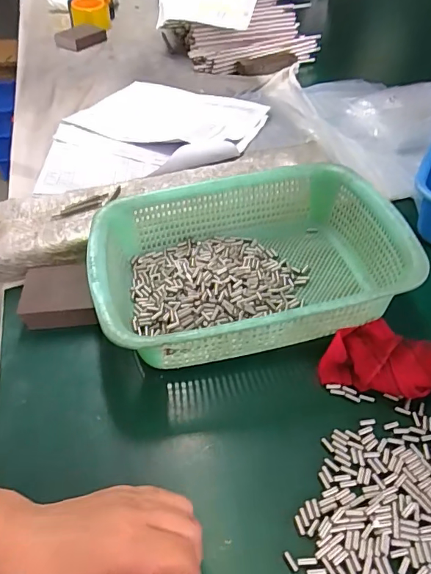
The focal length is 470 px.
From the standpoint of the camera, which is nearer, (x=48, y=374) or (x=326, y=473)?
(x=326, y=473)

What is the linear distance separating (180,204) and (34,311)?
0.19 m

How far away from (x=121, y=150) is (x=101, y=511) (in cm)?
57.8

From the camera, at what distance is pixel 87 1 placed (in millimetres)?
1156

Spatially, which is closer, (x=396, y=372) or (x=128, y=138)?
(x=396, y=372)

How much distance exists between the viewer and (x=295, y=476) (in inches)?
14.06

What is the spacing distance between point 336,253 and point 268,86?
0.52 meters

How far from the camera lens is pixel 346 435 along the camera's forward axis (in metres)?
0.38

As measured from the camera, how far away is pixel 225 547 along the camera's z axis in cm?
32.3

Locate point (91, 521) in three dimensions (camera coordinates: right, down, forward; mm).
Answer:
(-73, 138, 269)

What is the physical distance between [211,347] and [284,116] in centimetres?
55.1

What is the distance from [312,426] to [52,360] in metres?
0.25

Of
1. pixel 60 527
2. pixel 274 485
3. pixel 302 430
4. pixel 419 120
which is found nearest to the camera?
pixel 60 527

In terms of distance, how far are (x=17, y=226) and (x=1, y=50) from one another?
4.824 feet

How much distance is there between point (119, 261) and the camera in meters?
0.48

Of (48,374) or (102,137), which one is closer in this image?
(48,374)

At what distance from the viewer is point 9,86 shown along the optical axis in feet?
5.57

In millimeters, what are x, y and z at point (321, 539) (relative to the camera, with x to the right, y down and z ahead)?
(75, 180, 321)

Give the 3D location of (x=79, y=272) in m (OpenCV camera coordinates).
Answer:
(-0.145, -0.015, 0.501)

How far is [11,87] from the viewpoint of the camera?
1.69m

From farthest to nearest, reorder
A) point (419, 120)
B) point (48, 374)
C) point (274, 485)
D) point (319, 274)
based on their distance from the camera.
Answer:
point (419, 120) → point (319, 274) → point (48, 374) → point (274, 485)

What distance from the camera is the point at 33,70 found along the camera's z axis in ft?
3.23

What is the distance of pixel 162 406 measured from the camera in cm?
44.3
